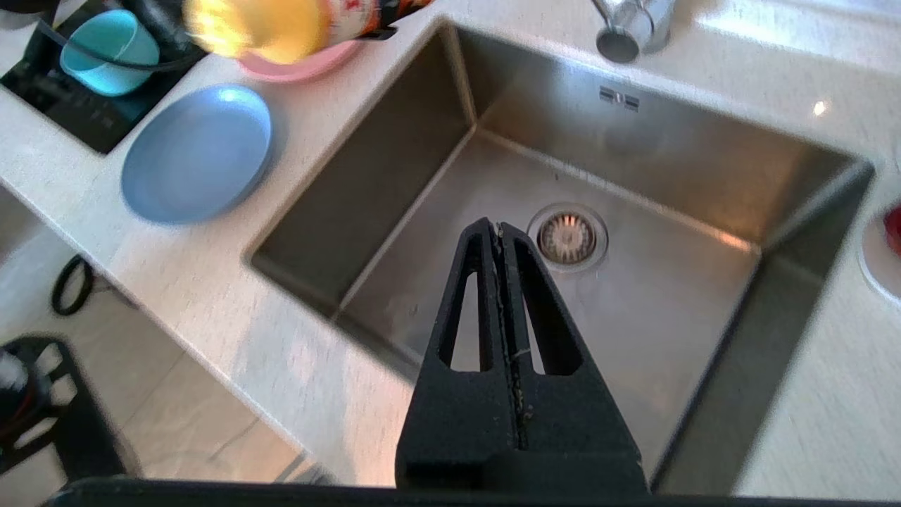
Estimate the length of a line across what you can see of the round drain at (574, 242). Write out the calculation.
Actual size ≈ 11.0 cm
Opposite edges: (551, 205), (588, 265)
Apparent size = √((588 - 551)² + (265 - 205)²) = 70 px
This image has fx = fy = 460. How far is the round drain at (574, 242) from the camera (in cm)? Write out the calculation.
Distance = focal length × actual size / apparent size = 460 × 11.0 / 70 = 72.3 cm
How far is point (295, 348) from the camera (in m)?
0.454
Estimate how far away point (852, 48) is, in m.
0.437
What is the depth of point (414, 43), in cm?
60.4
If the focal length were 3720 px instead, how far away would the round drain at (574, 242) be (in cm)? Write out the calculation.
Distance = focal length × actual size / apparent size = 3720 × 11.0 / 70 = 584.6 cm
